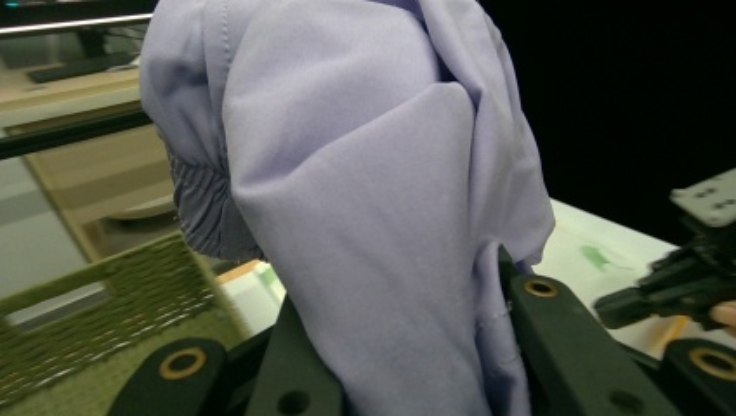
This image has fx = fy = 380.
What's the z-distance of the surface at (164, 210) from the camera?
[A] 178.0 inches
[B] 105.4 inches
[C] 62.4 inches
C
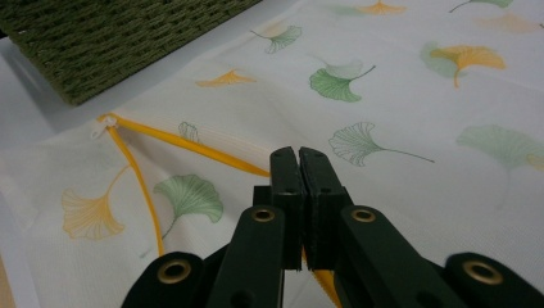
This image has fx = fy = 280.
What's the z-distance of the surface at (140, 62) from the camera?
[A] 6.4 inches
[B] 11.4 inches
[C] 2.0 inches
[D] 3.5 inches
B
